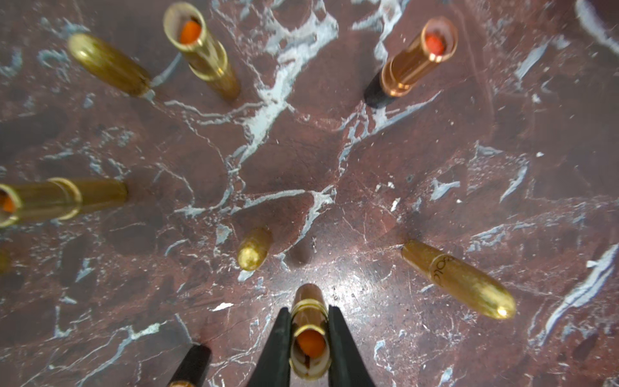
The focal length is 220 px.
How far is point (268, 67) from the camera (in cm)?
14.7
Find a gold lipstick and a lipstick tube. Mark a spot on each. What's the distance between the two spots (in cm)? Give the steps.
Gold lipstick: pixel (474, 288), depth ≈ 10.5 cm
Lipstick tube: pixel (405, 69), depth ≈ 10.8 cm
Offset across the image ≈ 10.6 cm
Depth offset = 10.8 - 10.5 = 0.3 cm
Distance = √(offset across the image² + depth offset²) = √(10.6² + 0.3²) = 10.6 cm
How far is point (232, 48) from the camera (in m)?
0.14
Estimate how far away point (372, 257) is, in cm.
16.3
